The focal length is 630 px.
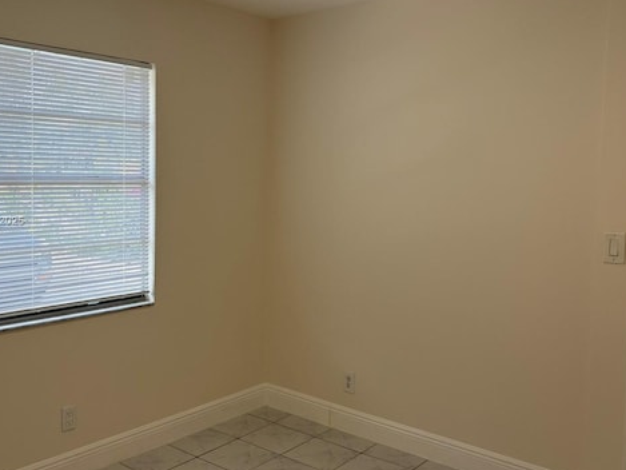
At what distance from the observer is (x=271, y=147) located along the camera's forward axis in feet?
13.6

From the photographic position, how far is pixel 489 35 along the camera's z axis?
3.22 meters

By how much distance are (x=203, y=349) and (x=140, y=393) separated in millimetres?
497

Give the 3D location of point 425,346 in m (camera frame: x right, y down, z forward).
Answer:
(0.62, 0.62, 3.55)

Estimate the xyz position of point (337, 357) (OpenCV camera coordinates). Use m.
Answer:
(0.15, 0.75, 3.93)

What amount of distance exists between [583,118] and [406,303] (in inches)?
52.6

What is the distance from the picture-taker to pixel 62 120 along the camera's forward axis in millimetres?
2996

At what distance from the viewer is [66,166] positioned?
3.04 metres

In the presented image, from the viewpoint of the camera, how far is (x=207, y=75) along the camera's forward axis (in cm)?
368

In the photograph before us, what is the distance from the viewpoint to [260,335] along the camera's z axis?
14.0 ft

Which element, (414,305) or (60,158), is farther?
(414,305)

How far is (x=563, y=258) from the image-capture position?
10.1 feet

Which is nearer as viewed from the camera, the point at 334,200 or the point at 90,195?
the point at 90,195

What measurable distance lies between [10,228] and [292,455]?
6.31 feet

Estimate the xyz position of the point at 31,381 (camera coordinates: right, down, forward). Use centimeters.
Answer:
(-134, 70, 295)

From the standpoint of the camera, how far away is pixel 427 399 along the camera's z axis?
140 inches

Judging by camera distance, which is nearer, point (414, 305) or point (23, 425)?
point (23, 425)

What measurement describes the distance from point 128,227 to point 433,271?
168cm

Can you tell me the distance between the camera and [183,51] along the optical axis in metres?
3.53

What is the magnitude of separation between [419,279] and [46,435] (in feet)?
6.87

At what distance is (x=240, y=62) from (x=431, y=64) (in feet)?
3.95
